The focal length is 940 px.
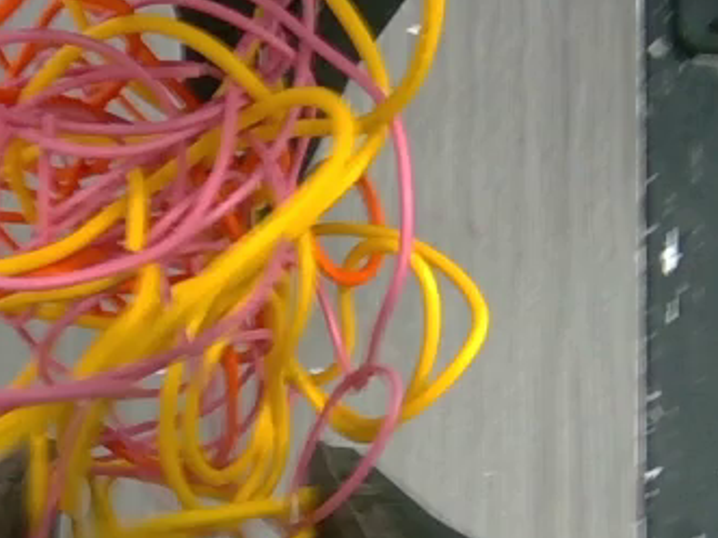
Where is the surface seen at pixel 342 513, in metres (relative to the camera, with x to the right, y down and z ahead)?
(-0.002, 0.033, 0.126)

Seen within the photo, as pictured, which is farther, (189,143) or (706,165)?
(706,165)

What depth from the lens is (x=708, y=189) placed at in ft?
1.373

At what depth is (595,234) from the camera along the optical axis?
407mm

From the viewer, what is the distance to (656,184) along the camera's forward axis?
41.7cm

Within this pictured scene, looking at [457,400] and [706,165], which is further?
[706,165]

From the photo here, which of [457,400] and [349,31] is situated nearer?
[349,31]

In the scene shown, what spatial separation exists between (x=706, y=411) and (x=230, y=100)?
31.7 cm

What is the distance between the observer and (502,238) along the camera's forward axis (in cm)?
40.2

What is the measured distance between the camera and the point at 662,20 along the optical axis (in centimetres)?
44.2

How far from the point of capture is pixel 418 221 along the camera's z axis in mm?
401

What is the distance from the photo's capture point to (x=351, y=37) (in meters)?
0.129

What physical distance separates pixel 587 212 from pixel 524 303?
4.9 centimetres

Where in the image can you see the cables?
[117, 260]

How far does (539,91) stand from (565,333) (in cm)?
10.8

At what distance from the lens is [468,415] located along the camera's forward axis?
377 mm

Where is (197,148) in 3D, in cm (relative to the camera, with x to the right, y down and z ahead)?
(-2.0, -1.5, 11.7)

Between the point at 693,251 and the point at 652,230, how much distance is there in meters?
0.018
